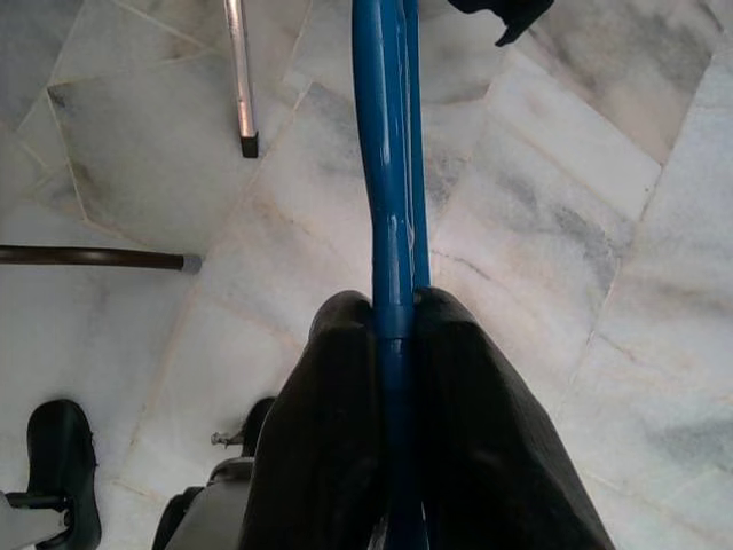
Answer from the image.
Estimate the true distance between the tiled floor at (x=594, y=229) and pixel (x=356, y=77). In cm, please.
73.4
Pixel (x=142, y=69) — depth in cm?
68.1
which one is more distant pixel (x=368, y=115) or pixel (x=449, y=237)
pixel (x=449, y=237)
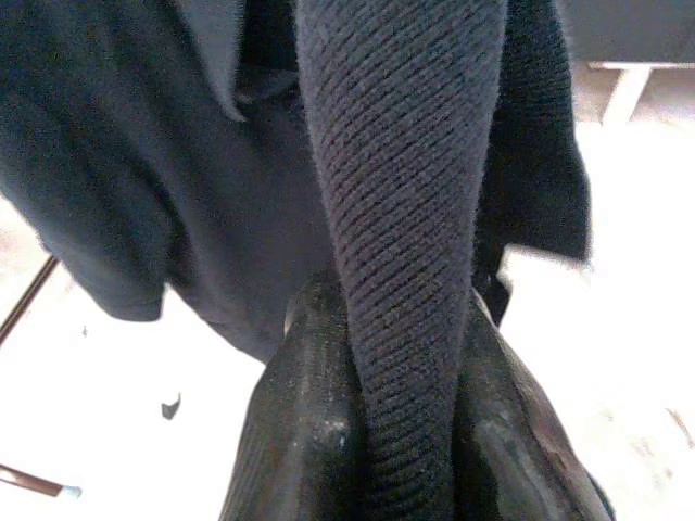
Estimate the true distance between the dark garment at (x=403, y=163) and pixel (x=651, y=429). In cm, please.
83.6
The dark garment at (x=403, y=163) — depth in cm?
5.5
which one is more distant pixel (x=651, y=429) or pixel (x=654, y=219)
pixel (x=654, y=219)
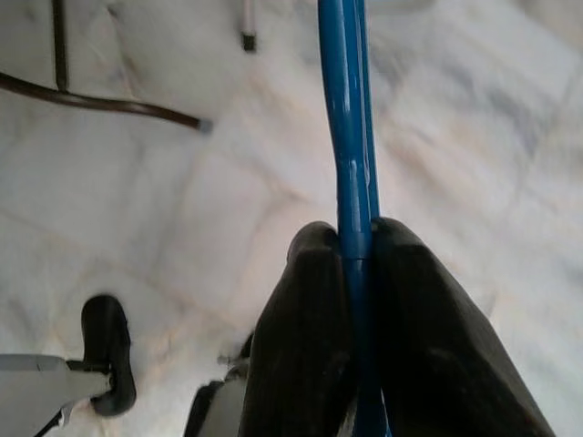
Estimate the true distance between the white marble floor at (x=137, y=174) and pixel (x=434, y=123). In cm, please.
56.2
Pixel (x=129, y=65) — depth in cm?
70.3
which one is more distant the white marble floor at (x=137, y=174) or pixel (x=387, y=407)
white marble floor at (x=137, y=174)
